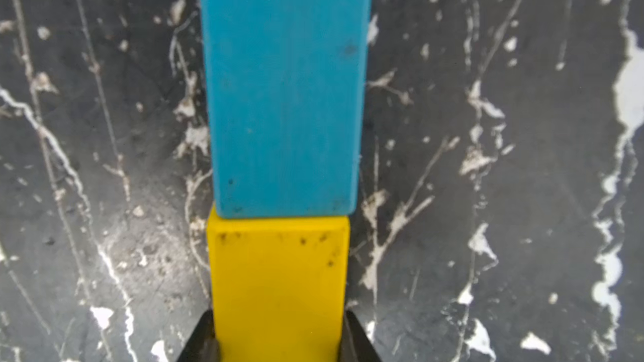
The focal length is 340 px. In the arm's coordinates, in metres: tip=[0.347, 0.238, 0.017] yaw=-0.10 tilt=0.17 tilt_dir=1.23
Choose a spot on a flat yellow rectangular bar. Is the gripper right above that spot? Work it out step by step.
Flat yellow rectangular bar: pixel (278, 278)
Spot straight below the gripper: (286, 326)
Offset right in the image: about -0.003 m
Offset up in the image: about 0.027 m
Image right, in the arm's axes = (cos(yaw), sin(yaw)) = (cos(-0.10), sin(-0.10)) = (0.995, -0.100)
Image up, in the arm's axes = (-sin(yaw), cos(yaw)) = (0.100, 0.995)
Move = offset right * image right + offset up * image up = -0.003 * (0.995, -0.100) + 0.027 * (0.100, 0.995) = (0.000, 0.027) m
Goal = tip + move = (0.347, 0.238) + (0.000, 0.027) = (0.347, 0.265) m
Length of the move = sqrt(0.000^2 + 0.027^2) = 0.027 m
Lined up (within 0.02 m)? 0.027 >= 0.02, so no
